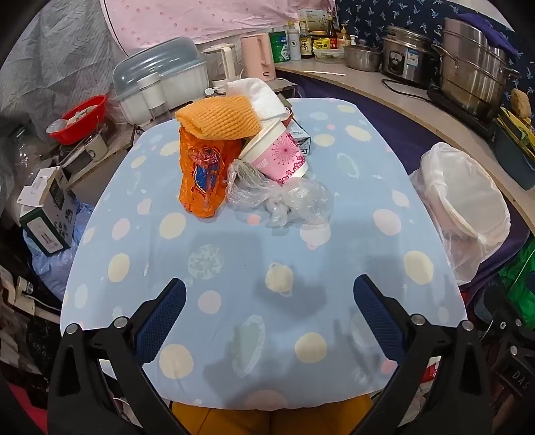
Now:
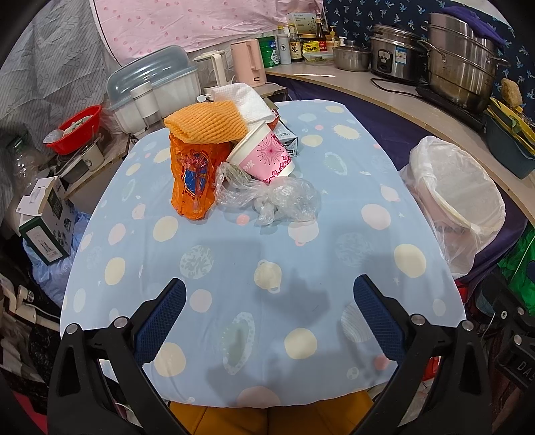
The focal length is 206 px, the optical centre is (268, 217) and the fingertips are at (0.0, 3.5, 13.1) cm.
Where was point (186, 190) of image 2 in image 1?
[197, 188]
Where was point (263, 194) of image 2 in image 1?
[277, 195]
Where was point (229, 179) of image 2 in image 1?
[241, 178]
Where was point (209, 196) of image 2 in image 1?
[219, 194]
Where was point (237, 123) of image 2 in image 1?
[251, 120]
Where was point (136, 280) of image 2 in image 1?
[142, 278]
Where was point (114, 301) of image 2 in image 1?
[117, 299]
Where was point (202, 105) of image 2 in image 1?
[215, 99]
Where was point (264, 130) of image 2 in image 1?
[279, 128]
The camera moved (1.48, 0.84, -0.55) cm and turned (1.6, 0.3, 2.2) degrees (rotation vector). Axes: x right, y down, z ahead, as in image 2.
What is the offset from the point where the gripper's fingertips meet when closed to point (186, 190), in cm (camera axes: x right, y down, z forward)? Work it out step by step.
In image 1: (197, 188)
Lens distortion: small
With the camera's turn undone = (197, 188) rotated by (-1.6, -0.3, -2.2) degrees = (195, 197)
Disparity in x = 195 - 186 = 9 px, too small to triangulate
Estimated depth ~ 26.5 cm
Right of the camera ~ -11.1 cm
Down from the camera ~ -3.6 cm
Offset = (right, down, depth) - fingertips = (-11.1, -3.6, 26.5) - (0.0, 3.5, 13.1) = (-11.1, -7.1, 13.4) cm
If I closed now, would that point be between the fingertips? no
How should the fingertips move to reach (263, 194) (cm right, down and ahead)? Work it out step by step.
In image 1: (277, 195)
Lens distortion: small
With the camera's turn undone = (277, 195) rotated by (-1.6, -0.3, -2.2) degrees = (275, 200)
Disparity in x = 275 - 263 = 12 px
Pixels from centre = 275 - 268 = 7 px
Depth = (focal length * move right - pixels from centre * move ahead) / disparity = (206 * 1.48 - 7 * (-0.55)) / 12 = (304.88 - (-3.85)) / 12 = 308.73 / 12 = 25.7 cm
Right of the camera = (x - centre x) * depth / focal length = (263 - 268) * 25.7 / 206 = -0.6 cm
Down from the camera = (y - centre y) * depth / focal length = (194 - 217) * 25.7 / 206 = -2.9 cm
Offset = (right, down, depth) - fingertips = (-0.6, -2.9, 25.7) - (0.0, 3.5, 13.1) = (-0.6, -6.4, 12.6) cm
If I closed now, would that point be between the fingertips? no
